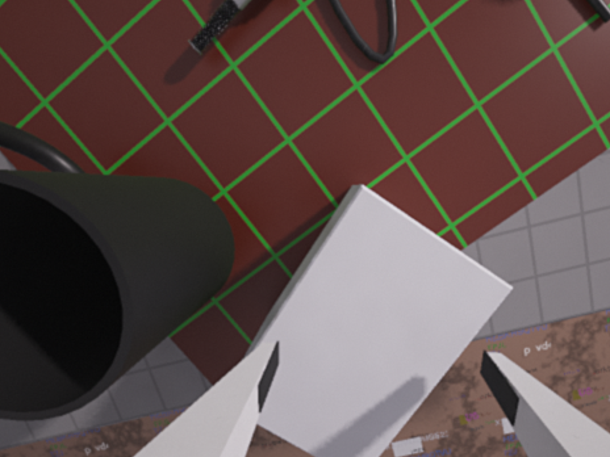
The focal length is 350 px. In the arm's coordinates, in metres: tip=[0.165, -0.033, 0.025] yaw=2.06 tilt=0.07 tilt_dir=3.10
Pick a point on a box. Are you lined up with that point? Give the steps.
Box: at (368, 331)
Spot straight below the gripper: (376, 342)
Offset right in the image ≈ -0.003 m
Offset up in the image ≈ 0.004 m
Image right, in the arm's axes = (cos(yaw), sin(yaw)) = (cos(2.06), sin(2.06)) = (-0.470, 0.883)
Image up, in the arm's axes = (-sin(yaw), cos(yaw)) = (-0.883, -0.470)
Move = offset right × image right + offset up × image up = -0.003 × (-0.470, 0.883) + 0.004 × (-0.883, -0.470) = (-0.002, -0.005) m
New position = tip + move = (0.165, -0.033) + (-0.002, -0.005) = (0.163, -0.038) m
Distance to move = √((-0.002)² + (-0.005)²) = 0.005 m
Lined up (within 0.02 m)? 0.005 < 0.02, so yes
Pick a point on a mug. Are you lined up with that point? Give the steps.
Mug: at (44, 276)
Spot straight below the gripper: (376, 342)
Offset right in the image ≈ -0.142 m
Offset up in the image ≈ 0.006 m
Image right, in the arm's axes = (cos(yaw), sin(yaw)) = (cos(2.06), sin(2.06)) = (-0.470, 0.883)
Image up, in the arm's axes = (-sin(yaw), cos(yaw)) = (-0.883, -0.470)
Move = offset right × image right + offset up × image up = -0.142 × (-0.470, 0.883) + 0.006 × (-0.883, -0.470) = (0.061, -0.128) m
New position = tip + move = (0.165, -0.033) + (0.061, -0.128) = (0.226, -0.161) m
Distance to move = √(0.061² + (-0.128)²) = 0.142 m
Lined up (within 0.02 m)? 0.142 ≥ 0.02, so no
